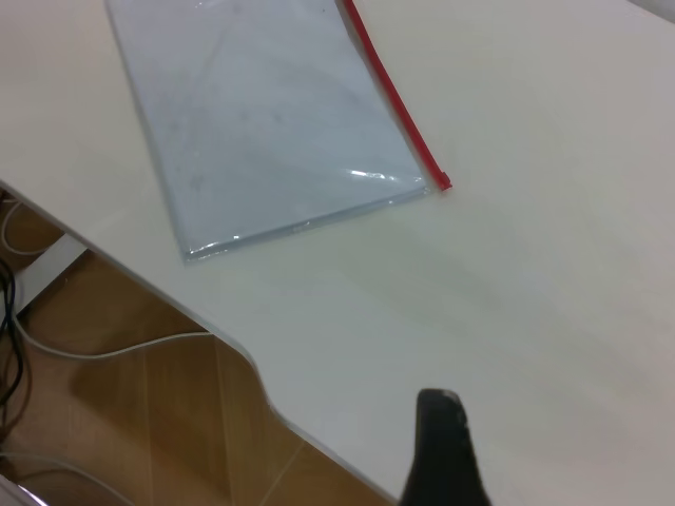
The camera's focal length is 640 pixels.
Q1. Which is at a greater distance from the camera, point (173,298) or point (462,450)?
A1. point (173,298)

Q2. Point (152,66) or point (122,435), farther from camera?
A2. point (122,435)

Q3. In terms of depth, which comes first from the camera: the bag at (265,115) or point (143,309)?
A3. the bag at (265,115)

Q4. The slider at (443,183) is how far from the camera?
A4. 564 millimeters

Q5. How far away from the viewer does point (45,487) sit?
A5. 1163 millimeters

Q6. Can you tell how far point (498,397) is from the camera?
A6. 479 millimeters

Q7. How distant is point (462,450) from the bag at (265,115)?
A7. 515 millimeters

